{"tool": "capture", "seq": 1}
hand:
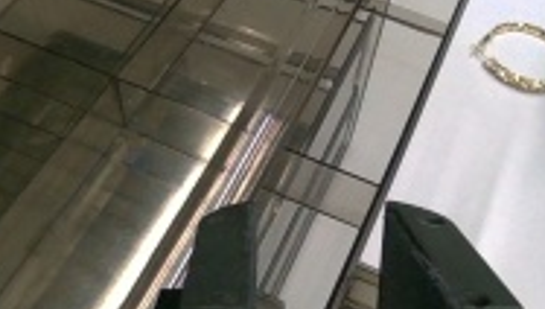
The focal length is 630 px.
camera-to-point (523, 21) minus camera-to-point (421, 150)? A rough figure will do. Looks like 0.05 m.
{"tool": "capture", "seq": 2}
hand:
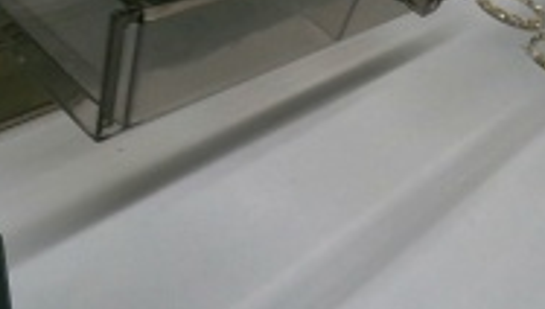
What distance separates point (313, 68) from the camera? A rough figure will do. About 0.29 m from the camera.
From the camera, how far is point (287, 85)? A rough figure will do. Around 0.28 m.
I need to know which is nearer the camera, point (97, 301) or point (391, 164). point (97, 301)
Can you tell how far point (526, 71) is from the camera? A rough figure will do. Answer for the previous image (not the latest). About 0.29 m.
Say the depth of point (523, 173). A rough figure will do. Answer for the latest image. Maybe 0.27 m.
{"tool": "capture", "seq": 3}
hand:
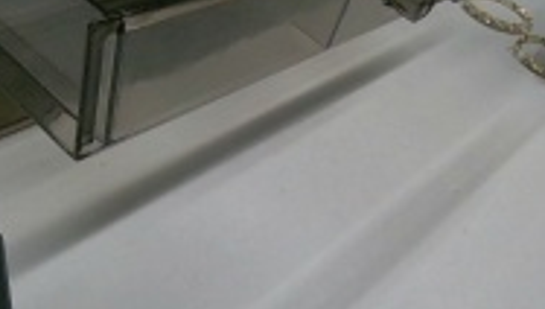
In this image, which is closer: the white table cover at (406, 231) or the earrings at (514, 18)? The white table cover is nearer.
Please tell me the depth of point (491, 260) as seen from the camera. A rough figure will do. Roughly 0.23 m from the viewpoint.
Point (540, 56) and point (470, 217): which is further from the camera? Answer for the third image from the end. I'd go with point (540, 56).
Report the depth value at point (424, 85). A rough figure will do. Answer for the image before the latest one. It's about 0.30 m away.
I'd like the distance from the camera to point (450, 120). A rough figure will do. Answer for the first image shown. 0.27 m from the camera.
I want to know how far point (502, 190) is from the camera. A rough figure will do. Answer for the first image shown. The depth is 0.25 m.
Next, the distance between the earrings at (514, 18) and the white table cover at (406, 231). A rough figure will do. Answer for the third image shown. Estimated: 0.21 m.
